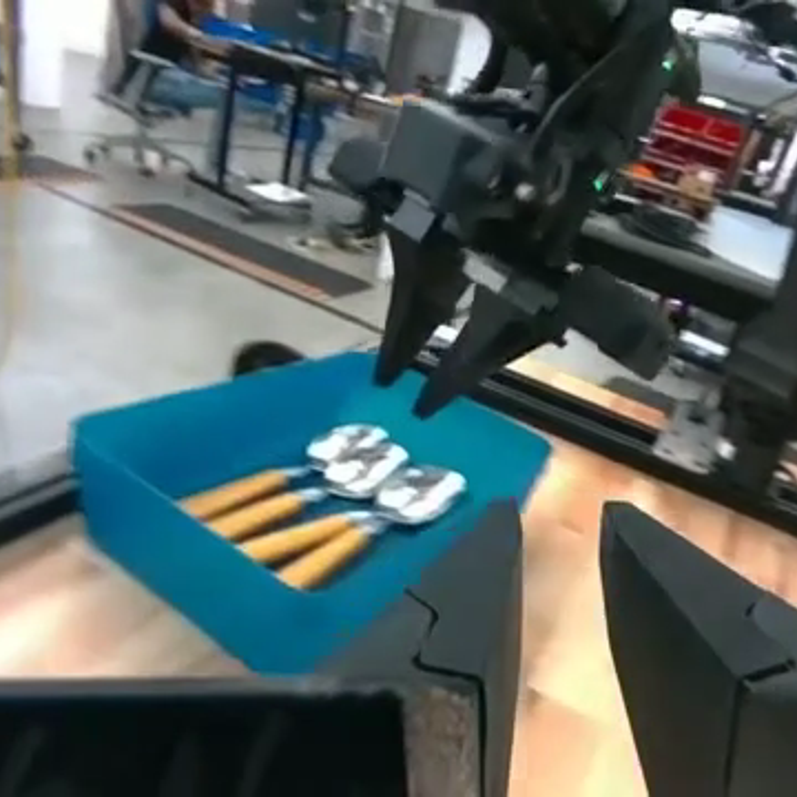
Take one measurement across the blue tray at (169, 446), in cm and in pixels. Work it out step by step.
True size ~ 27.5 cm
Edge pixels: (119, 564), (548, 455)
Size in the image = sqrt((548 - 119)**2 + (564 - 455)**2) = 443 px
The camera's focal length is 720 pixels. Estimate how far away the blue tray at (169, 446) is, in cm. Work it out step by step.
Depth = focal length * true size / size in the image = 720 * 27.5 / 443 = 44.7 cm
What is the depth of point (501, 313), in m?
0.313
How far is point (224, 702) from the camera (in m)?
0.034
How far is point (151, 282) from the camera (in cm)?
308.6
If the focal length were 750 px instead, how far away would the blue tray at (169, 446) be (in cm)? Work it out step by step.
Depth = focal length * true size / size in the image = 750 * 27.5 / 443 = 46.6 cm
